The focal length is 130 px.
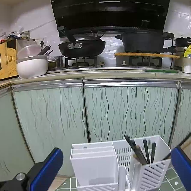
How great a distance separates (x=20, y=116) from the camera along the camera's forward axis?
0.708m

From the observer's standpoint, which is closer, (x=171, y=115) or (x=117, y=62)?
(x=171, y=115)

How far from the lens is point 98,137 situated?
66.9 cm

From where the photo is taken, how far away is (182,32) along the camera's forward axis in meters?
0.920

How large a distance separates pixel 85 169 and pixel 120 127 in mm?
396

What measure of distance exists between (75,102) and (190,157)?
2.551 feet

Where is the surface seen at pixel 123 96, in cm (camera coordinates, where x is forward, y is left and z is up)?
(59.1, -12.8, -0.6)

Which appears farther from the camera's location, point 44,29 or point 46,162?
point 44,29

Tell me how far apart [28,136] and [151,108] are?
2.482 feet

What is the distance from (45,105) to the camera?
0.661 m

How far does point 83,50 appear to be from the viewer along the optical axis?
77.0cm

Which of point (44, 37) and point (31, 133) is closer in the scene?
point (31, 133)

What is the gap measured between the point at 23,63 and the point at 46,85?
0.189m

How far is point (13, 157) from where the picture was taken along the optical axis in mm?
617

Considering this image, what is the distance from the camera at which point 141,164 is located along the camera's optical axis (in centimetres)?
24.9

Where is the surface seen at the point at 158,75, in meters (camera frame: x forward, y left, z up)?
(0.540, -0.279, 0.097)

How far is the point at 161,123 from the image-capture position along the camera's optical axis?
1.953 feet
